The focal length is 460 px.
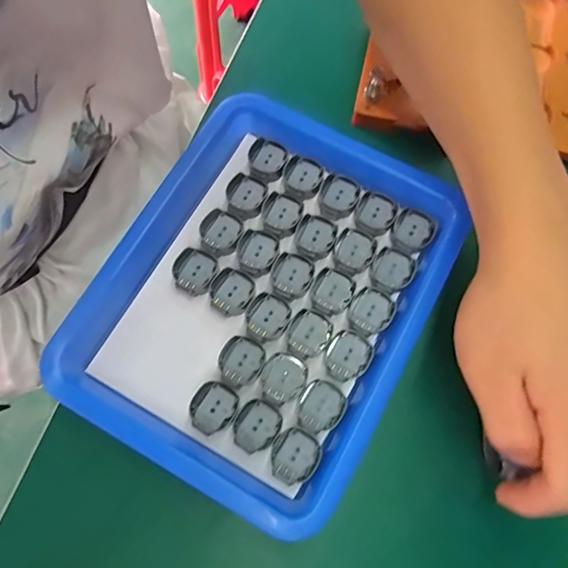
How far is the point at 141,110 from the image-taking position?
0.332 m

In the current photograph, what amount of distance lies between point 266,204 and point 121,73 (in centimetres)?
13.0

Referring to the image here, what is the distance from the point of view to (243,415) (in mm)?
255

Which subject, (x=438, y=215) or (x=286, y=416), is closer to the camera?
(x=286, y=416)

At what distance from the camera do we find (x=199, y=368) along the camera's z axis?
271mm

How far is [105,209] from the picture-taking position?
37.6 centimetres

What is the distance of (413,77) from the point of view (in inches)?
9.82

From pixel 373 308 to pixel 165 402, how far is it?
132mm

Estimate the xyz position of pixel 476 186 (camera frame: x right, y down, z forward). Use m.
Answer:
(0.091, -0.046, 0.218)

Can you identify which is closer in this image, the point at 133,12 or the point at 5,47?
the point at 5,47

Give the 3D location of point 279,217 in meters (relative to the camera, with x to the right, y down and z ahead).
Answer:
(-0.003, -0.042, 0.291)

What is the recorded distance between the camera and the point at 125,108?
13.01 inches

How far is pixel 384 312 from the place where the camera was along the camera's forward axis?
273 millimetres

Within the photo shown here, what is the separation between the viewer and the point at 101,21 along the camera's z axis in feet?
0.871

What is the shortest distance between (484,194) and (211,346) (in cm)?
16.9

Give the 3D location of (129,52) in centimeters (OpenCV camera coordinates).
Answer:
(-9.7, -14.5, 28.8)

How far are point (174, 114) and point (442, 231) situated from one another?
27.3 centimetres

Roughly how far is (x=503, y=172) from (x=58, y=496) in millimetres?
301

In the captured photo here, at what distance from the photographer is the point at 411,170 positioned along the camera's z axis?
281mm

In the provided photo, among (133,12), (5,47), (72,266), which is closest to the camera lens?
(5,47)

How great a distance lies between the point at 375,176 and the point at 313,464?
175mm

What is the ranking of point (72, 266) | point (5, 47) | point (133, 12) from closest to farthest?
point (5, 47) < point (133, 12) < point (72, 266)

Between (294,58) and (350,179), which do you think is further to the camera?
(294,58)
